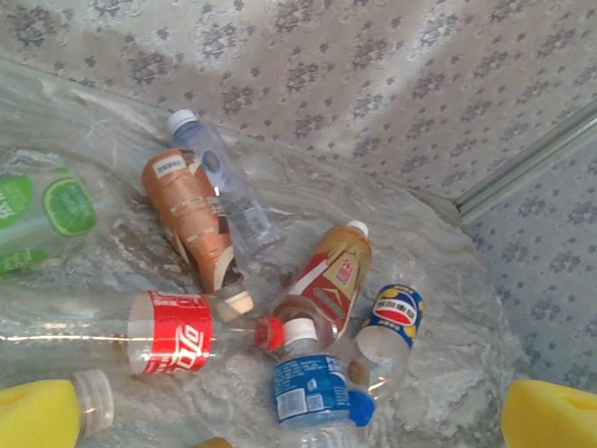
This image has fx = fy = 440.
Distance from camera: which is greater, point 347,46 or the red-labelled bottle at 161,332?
point 347,46
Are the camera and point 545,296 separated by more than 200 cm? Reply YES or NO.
NO
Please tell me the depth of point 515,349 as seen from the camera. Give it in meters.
0.686
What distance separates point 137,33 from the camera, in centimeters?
46.0
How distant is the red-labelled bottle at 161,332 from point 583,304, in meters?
0.697
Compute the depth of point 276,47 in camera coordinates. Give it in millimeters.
513
